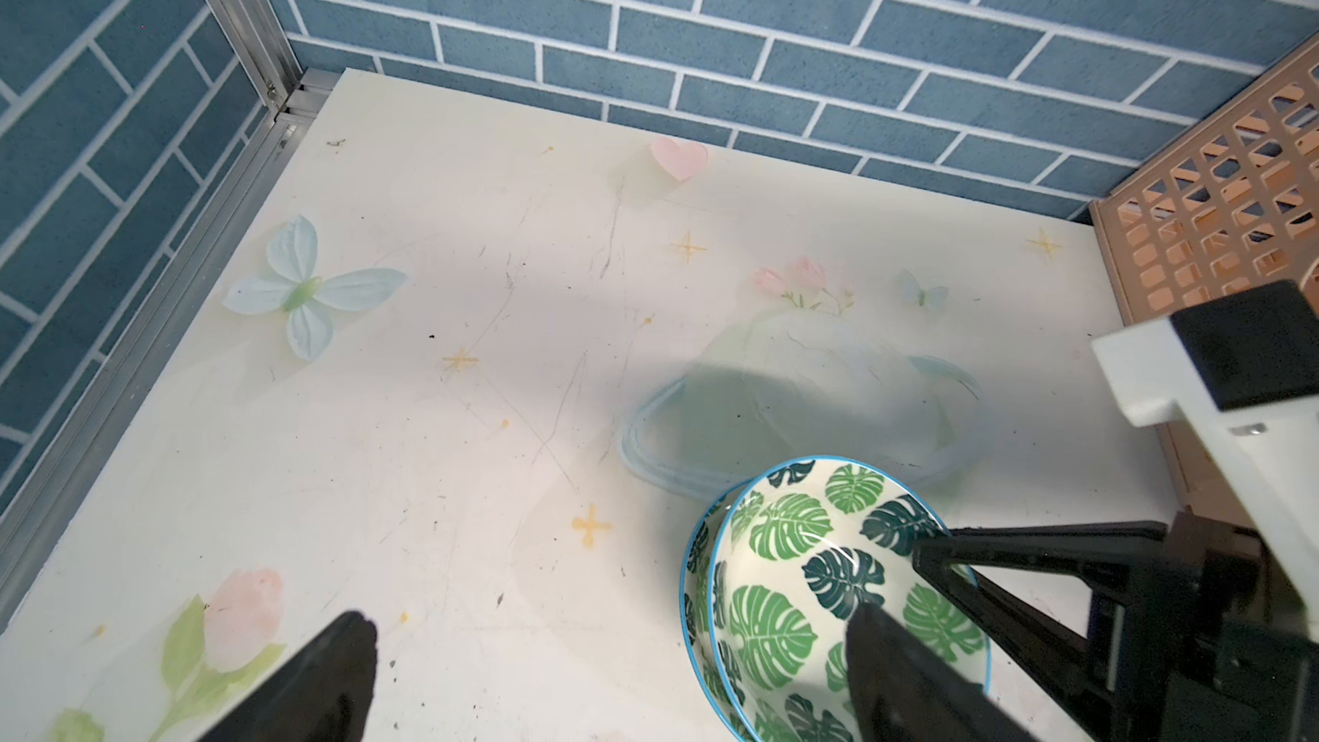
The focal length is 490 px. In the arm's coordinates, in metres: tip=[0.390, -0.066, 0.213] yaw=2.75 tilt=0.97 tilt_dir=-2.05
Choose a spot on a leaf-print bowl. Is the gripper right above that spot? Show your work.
Leaf-print bowl: pixel (823, 522)
Where the gripper would land: (564, 609)
Gap right in the image ≈ 0.123 m
Gap up in the image ≈ 0.035 m
Image right, in the arm's axes = (cos(yaw), sin(yaw)) = (cos(2.75), sin(2.75)) = (-0.924, 0.382)
Image up, in the arm's axes = (-sin(yaw), cos(yaw)) = (-0.382, -0.924)
Move = gap right × image right + gap up × image up = 0.123 × (-0.924, 0.382) + 0.035 × (-0.382, -0.924) = (-0.127, 0.015) m
New position = tip + move = (0.390, -0.066) + (-0.127, 0.015) = (0.263, -0.051) m
Length of the move = √((-0.127)² + 0.015²) = 0.128 m
Lined up (within 0.02 m)? 0.128 ≥ 0.02, so no
